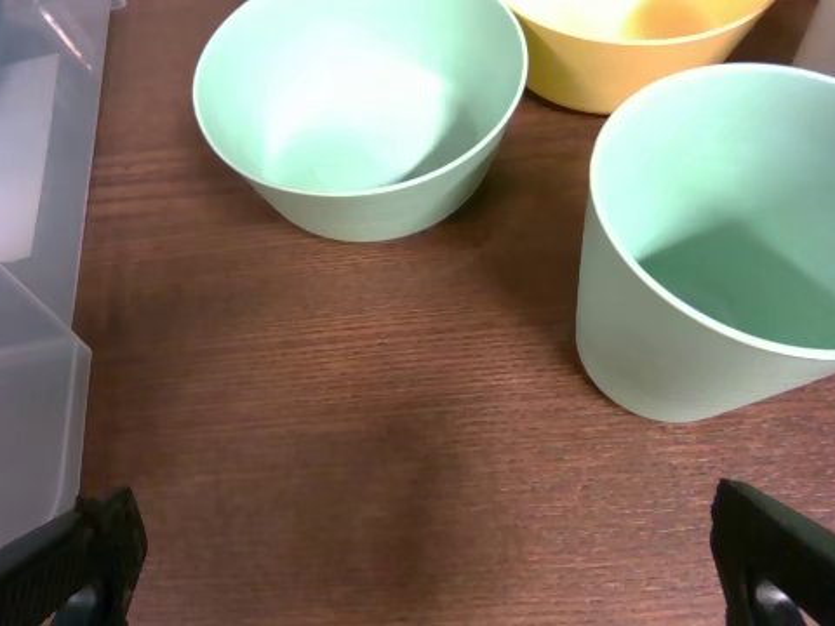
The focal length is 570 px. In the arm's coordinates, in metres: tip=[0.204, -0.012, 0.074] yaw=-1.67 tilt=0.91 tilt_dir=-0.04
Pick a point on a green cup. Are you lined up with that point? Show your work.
Green cup: at (778, 259)
Where the gripper would land if it went straight down: (434, 555)
Offset right in the picture ~ 0.104 m
Offset up in the picture ~ 0.079 m
Picture right, in the arm's axes = (cos(yaw), sin(yaw)) = (cos(-1.67), sin(-1.67)) = (-0.099, -0.995)
Picture up, in the arm's axes = (-sin(yaw), cos(yaw)) = (0.995, -0.099)
Move = offset right * picture right + offset up * picture up = 0.104 * (-0.099, -0.995) + 0.079 * (0.995, -0.099) = (0.068, -0.111) m
Goal = tip + move = (0.204, -0.012) + (0.068, -0.111) = (0.272, -0.123) m
Distance to move = sqrt(0.068**2 + (-0.111)**2) = 0.130 m
Lined up (within 0.02 m)? 0.130 >= 0.02, so no
